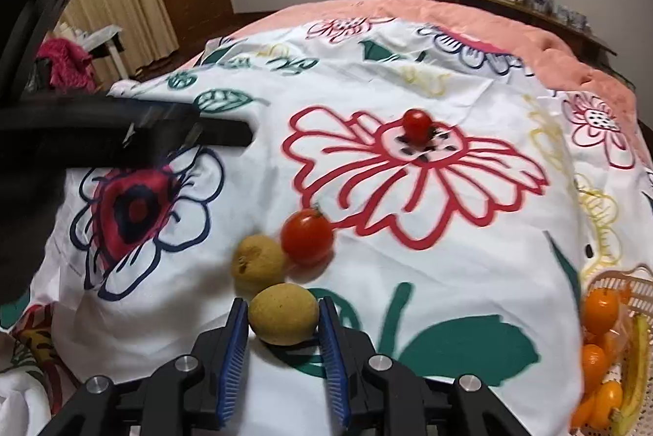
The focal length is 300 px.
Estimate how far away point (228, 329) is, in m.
0.097
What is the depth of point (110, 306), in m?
0.144
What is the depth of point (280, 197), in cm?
18.9
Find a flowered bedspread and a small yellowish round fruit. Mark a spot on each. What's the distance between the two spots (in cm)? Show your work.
Flowered bedspread: at (468, 245), depth ≈ 13.5 cm
Small yellowish round fruit: at (284, 313), depth ≈ 11.3 cm
Difference across the image ≈ 9.9 cm
Depth difference = 13.5 - 11.3 = 2.2 cm
Straight-line distance = √(difference across the image² + depth difference²) = √(9.9² + 2.2²) = 10.1 cm
